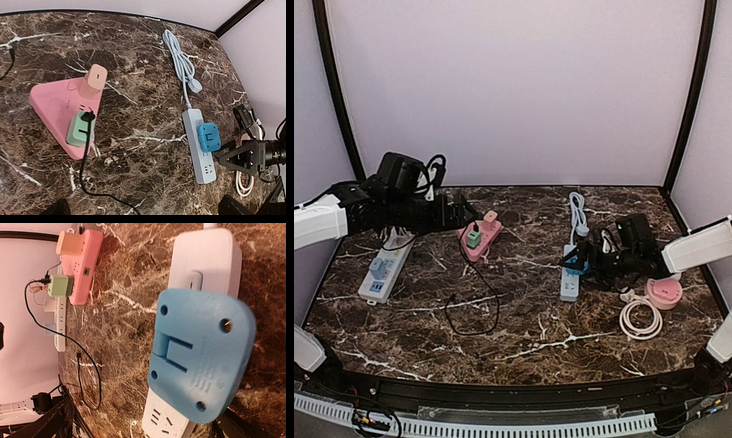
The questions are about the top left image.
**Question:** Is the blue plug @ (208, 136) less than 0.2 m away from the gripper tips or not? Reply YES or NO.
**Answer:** NO

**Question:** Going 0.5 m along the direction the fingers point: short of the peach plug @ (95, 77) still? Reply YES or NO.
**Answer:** NO

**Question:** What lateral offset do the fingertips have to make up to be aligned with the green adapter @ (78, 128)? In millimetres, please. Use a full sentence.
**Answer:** Measured left/right from the fingertips, the green adapter @ (78, 128) sits 83 mm to the left.

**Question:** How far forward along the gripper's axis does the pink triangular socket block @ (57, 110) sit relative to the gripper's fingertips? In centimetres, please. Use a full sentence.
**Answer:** Along where the gripper points, the separation between its tips and the pink triangular socket block @ (57, 110) is 16.7 cm.

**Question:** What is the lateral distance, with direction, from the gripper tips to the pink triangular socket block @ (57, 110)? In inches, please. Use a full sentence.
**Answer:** The left/right gap between the gripper fingers and the pink triangular socket block @ (57, 110) measures 5.1 in to the left.

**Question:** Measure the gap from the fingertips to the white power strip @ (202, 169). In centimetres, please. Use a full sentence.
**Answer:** Measured from the fingertips, the white power strip @ (202, 169) is 29.6 cm away.

